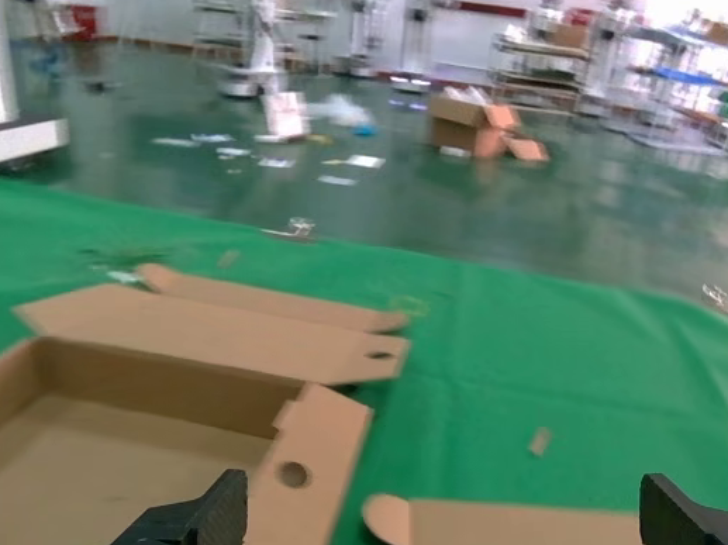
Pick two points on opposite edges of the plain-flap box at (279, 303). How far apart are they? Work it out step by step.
Physical size ≈ 29.8 cm
Edges: (140, 275), (404, 328)
Size in pixels = sqrt((404 - 140)^2 + (328 - 275)^2) = 269 px
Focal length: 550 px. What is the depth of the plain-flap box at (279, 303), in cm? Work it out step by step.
Depth = focal length * physical size / size in pixels = 550 * 29.8 / 269 = 60.9 cm
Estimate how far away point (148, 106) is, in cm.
415.3
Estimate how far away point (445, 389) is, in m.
0.51
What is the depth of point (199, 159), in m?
3.28
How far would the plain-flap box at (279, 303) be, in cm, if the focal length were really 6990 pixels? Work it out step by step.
Depth = focal length * physical size / size in pixels = 6990 * 29.8 / 269 = 774.4 cm
